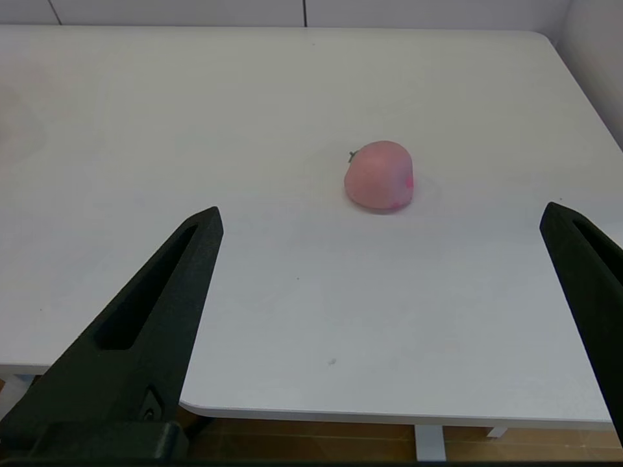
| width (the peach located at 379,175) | 5.8 cm |
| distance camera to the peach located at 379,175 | 34.4 cm |
